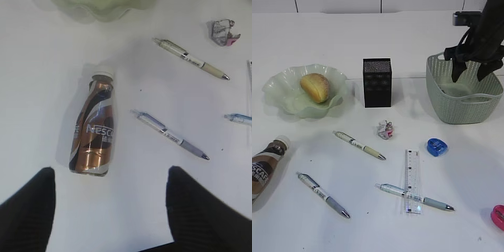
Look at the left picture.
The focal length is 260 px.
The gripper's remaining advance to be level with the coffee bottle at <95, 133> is 22 centimetres.
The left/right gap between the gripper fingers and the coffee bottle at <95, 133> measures 2 centimetres to the left.
